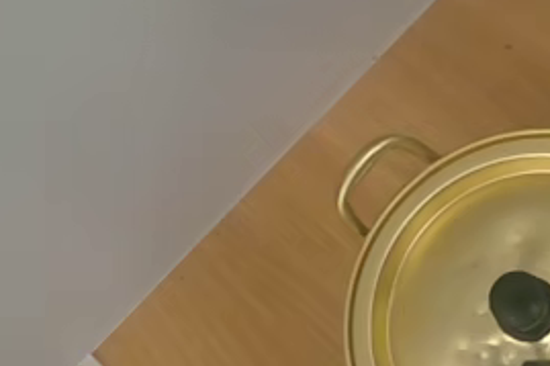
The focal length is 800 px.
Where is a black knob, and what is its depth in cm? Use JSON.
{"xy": [524, 301], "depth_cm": 31.7}
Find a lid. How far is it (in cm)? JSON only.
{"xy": [542, 244], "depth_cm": 34.9}
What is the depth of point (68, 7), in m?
0.335
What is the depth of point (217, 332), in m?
0.478
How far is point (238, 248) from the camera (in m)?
0.492
